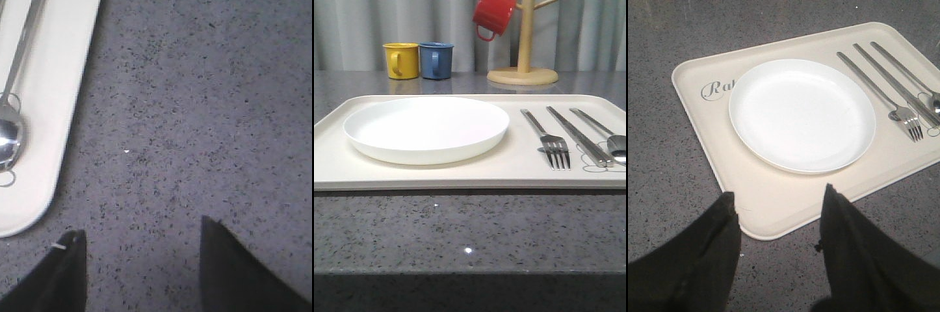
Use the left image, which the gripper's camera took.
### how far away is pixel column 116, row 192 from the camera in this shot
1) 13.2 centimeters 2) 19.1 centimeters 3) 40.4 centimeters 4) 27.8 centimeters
4

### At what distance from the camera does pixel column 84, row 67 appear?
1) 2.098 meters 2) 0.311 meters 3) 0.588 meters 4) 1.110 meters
2

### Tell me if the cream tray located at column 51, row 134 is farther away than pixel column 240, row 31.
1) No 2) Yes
1

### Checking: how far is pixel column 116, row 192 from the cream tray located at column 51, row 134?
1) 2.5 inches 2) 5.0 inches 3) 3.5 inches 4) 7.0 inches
1

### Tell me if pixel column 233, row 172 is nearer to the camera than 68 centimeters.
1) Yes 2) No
1

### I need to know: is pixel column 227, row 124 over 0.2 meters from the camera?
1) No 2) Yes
2

